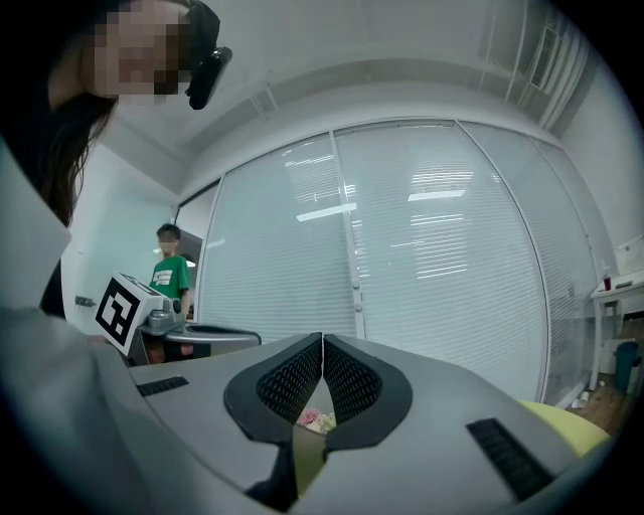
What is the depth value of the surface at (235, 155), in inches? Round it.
roughly 50 in
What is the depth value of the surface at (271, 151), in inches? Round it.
roughly 43 in
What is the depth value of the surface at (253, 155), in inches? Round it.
roughly 45 in
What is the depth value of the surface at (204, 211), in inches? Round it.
roughly 52 in
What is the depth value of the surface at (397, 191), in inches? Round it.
roughly 29 in
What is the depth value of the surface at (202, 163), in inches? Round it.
roughly 59 in
